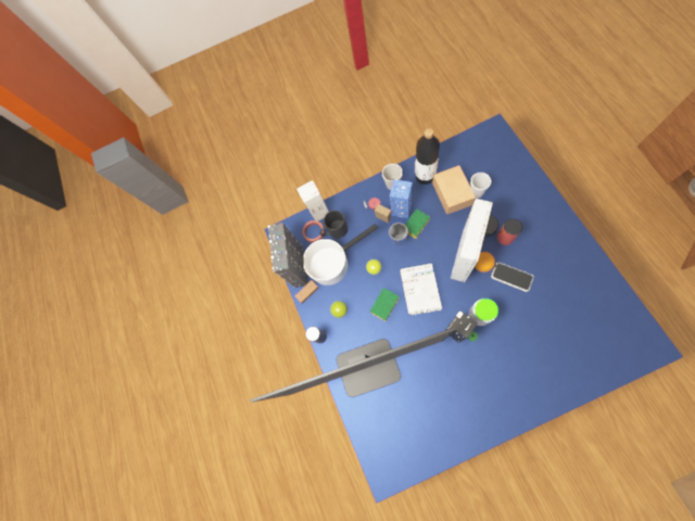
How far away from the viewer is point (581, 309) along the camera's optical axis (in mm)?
1375

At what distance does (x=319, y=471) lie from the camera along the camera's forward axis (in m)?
1.995

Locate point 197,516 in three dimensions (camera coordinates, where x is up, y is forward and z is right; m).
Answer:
(-1.393, 2.027, -0.819)

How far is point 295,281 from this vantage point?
1483 millimetres

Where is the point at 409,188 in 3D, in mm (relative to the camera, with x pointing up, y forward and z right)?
(275, 1418, 238)

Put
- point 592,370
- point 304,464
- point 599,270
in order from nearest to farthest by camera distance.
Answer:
point 592,370
point 599,270
point 304,464

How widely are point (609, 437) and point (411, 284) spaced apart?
135.3cm

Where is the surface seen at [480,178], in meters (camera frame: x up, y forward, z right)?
(0.333, 1.511, 0.540)

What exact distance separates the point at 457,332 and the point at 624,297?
2.201 feet

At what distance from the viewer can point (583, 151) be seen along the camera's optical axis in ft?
7.475

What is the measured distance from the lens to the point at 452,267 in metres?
1.494

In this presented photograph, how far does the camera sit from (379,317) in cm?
145.3

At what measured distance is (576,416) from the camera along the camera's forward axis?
1.885 meters

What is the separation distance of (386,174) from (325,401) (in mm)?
1298

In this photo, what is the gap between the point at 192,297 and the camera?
240.5 centimetres

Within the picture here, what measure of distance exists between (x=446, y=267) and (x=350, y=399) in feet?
2.100

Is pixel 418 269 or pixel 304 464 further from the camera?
pixel 304 464

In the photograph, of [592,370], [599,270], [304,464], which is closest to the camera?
[592,370]

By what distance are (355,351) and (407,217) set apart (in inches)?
23.36

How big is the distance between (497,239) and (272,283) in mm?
1398

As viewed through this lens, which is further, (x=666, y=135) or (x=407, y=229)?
(x=666, y=135)

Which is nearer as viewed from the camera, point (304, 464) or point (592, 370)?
point (592, 370)

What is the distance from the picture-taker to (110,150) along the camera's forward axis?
208.6cm
